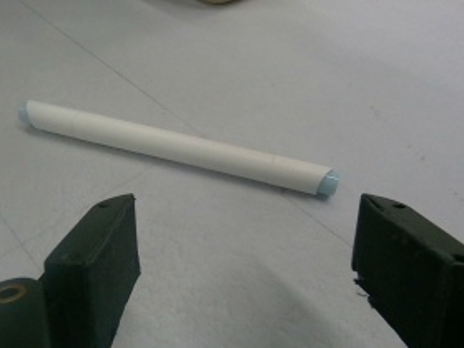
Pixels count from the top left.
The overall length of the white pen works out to 145 mm.
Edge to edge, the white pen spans 13 mm.
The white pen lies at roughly 159 mm from the camera.
